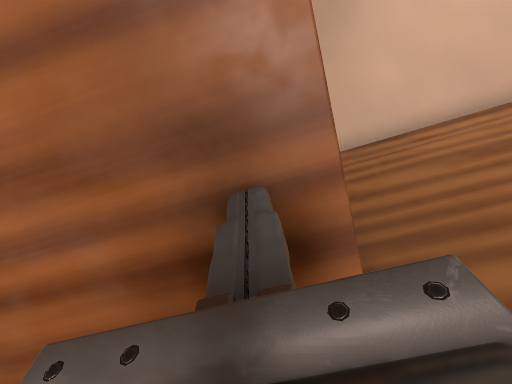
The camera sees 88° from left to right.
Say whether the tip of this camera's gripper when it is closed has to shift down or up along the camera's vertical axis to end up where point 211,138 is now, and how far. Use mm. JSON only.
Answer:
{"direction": "up", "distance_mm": 36}

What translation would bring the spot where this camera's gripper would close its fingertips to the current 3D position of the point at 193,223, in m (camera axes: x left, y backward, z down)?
(0.036, -0.008, 0.013)

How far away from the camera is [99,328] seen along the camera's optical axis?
0.20 metres

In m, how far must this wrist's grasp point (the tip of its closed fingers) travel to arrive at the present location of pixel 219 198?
0.02

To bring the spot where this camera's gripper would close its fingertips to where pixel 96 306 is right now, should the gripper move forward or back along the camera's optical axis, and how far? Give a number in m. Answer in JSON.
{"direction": "forward", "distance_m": 0.033}

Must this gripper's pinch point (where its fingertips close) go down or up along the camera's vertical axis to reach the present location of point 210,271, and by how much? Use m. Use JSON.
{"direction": "down", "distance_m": 0.023}

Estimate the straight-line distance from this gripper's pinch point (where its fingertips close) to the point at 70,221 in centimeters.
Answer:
11.2

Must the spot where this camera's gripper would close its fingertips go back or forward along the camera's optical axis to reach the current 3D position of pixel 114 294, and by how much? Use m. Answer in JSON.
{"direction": "forward", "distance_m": 0.029}

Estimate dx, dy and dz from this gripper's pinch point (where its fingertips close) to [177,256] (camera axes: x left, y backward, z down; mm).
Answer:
(48, -17, 35)

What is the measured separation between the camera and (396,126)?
1.748ft

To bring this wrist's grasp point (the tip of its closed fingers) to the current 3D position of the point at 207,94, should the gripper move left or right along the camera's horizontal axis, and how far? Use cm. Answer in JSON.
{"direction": "left", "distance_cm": 2.2}

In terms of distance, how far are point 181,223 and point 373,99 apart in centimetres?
48.8

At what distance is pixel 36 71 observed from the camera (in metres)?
0.13

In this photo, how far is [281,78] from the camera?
5.20 inches

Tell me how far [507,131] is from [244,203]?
47.9cm

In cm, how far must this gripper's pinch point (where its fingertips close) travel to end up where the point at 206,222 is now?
3.1

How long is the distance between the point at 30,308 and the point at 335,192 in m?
0.23

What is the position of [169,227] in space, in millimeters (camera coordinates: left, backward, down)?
(54, -163, 22)

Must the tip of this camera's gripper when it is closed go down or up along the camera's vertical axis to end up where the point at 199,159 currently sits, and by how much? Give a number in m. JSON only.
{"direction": "up", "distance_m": 0.025}

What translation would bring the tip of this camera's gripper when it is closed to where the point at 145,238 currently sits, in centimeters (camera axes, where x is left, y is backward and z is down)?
(6.7, -1.2, 2.3)
